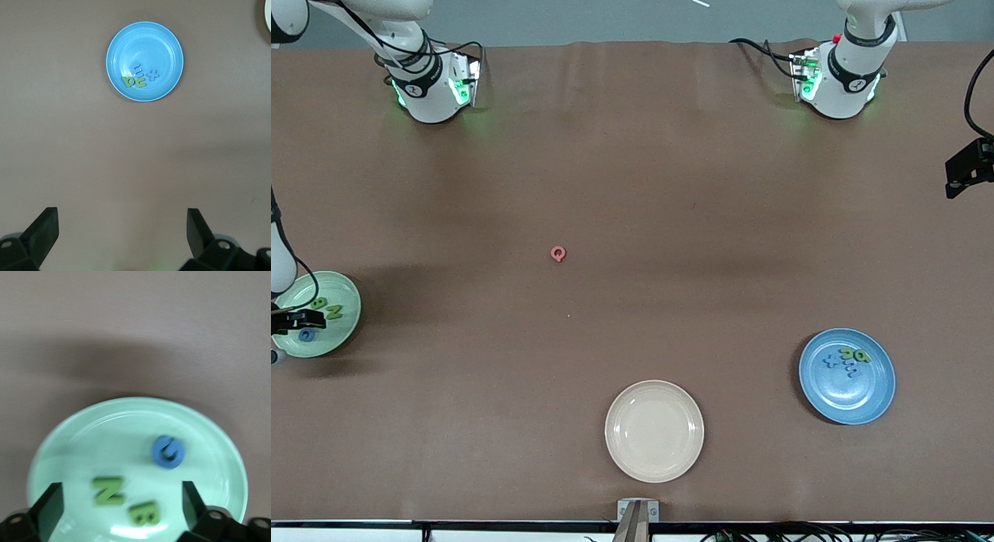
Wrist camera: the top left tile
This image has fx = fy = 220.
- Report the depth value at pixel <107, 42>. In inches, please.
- It's roughly 23.0 in from the lens.
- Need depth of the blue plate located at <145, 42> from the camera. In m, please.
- It's about 0.575 m away.
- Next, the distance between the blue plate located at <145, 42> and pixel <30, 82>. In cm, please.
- That's roughly 33.5 cm.
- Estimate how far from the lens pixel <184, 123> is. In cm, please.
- Pixel <184, 123> sits about 61.2 cm away.
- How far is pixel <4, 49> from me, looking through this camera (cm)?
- That's 59.8 cm.
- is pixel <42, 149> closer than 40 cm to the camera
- No.
